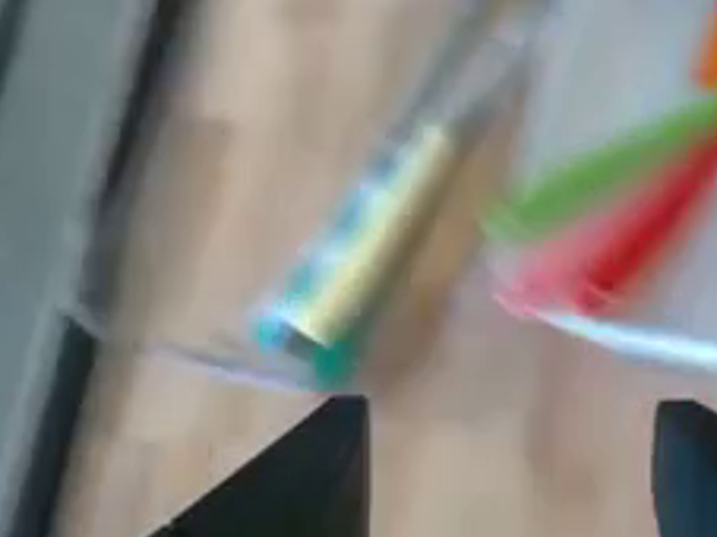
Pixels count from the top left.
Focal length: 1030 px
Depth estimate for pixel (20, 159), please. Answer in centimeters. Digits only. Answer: 182.4
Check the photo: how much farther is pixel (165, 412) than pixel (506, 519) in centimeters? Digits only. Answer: 8.7
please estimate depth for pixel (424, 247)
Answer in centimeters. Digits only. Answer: 46.7
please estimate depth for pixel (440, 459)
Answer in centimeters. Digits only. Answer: 43.7
